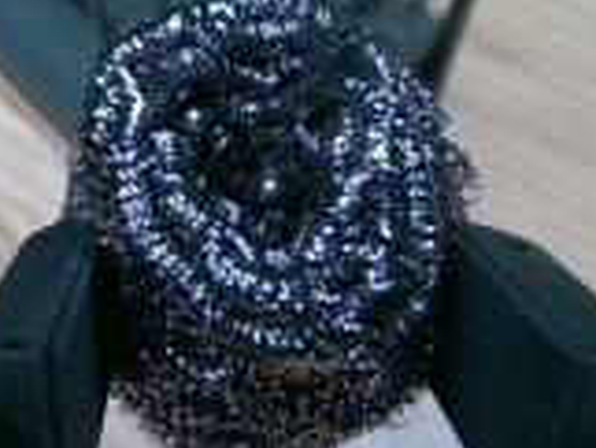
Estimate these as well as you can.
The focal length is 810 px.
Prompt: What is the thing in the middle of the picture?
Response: A metal scouring pad

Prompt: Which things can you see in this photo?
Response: A steel scrubber, two black gripper jaws, a dark greenish object behind, a pale wood-like surface

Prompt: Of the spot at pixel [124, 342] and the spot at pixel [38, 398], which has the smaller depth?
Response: the spot at pixel [38, 398]

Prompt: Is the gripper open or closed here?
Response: Open, with its jaws spread around an object

